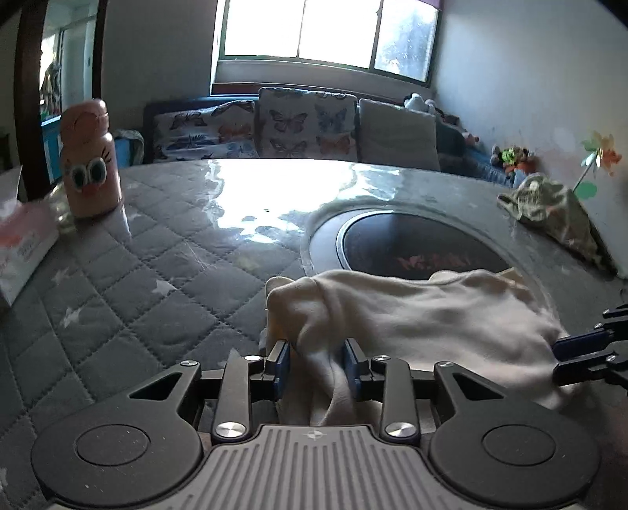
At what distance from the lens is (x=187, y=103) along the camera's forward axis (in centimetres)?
139.4

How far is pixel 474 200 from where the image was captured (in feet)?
1.660

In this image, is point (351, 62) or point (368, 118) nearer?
point (368, 118)

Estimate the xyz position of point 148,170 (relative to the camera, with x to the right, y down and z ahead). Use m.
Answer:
(-0.301, -0.190, 0.438)

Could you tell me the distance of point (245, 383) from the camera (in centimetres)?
8.5

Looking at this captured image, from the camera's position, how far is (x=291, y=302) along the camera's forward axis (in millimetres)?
170

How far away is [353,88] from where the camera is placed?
219.3cm

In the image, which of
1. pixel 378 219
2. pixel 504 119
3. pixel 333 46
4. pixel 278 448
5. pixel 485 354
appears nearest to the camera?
pixel 278 448

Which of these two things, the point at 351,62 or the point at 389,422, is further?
the point at 351,62

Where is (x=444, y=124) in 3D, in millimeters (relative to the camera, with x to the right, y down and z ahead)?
(970, -1157, 1858)

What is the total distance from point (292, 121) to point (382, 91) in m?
1.324

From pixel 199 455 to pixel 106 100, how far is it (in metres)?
2.150

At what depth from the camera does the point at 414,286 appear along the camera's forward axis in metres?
0.211

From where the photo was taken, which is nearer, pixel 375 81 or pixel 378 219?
pixel 378 219

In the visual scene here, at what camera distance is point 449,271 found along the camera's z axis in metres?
0.291

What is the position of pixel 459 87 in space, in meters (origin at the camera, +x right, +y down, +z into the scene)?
(1.292, -1.711, 2.014)

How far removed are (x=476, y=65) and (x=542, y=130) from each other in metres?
0.915

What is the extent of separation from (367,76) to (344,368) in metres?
2.769

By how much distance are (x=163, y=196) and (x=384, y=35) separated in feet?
9.381

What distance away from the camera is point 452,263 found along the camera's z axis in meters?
0.305

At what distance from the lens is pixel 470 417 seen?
5.9 centimetres

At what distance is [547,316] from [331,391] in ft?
0.767

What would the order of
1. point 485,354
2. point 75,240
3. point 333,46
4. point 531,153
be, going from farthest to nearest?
point 333,46
point 531,153
point 75,240
point 485,354
